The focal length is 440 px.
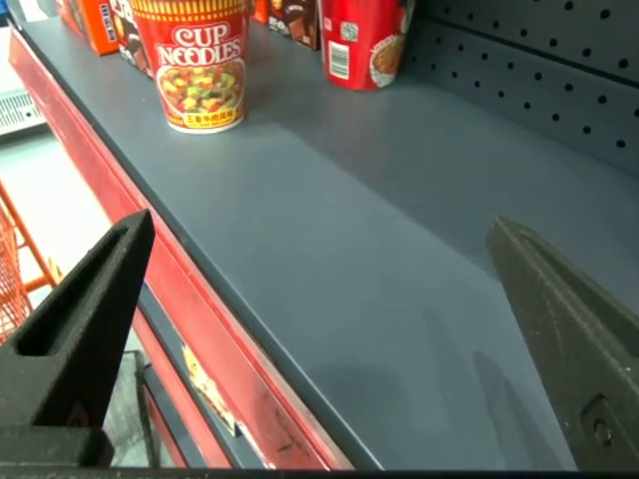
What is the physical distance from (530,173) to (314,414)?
24.7 cm

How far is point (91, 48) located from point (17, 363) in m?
0.51

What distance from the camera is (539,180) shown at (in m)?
0.34

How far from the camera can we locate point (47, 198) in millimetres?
1526

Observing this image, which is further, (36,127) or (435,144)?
(36,127)

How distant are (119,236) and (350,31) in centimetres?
34.0

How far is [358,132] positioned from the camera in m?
0.37

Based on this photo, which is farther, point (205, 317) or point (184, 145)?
point (184, 145)

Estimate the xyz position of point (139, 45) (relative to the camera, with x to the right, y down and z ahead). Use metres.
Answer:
(-0.172, -0.185, 0.410)

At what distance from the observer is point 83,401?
0.262ft

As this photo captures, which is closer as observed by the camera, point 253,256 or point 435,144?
point 253,256

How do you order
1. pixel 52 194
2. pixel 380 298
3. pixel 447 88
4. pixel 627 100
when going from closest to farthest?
pixel 380 298
pixel 627 100
pixel 447 88
pixel 52 194

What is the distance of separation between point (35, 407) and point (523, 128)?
1.333 feet

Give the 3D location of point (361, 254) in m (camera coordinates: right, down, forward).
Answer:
(0.025, 0.009, 0.276)

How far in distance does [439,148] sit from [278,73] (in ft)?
0.62

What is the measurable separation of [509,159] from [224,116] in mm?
229

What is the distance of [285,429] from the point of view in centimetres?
21.2

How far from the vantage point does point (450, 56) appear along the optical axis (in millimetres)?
420

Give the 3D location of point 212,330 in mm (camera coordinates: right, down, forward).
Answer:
(-62, 53, 253)

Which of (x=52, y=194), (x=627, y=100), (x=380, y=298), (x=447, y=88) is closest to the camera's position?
(x=380, y=298)

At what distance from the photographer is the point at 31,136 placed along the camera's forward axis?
5.828 ft

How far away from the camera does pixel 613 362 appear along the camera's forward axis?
0.08 meters

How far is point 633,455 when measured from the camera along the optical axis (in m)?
0.08
